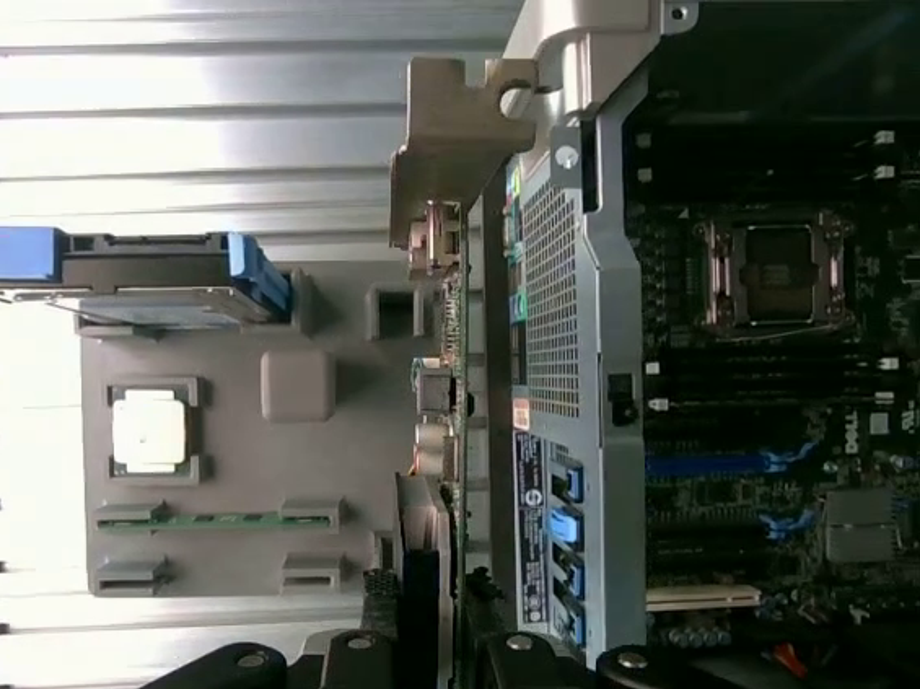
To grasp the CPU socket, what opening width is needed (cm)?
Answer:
The CPU socket: about 8.5 cm.
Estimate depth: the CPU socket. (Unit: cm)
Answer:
Roughly 39.0 cm from the viewpoint.
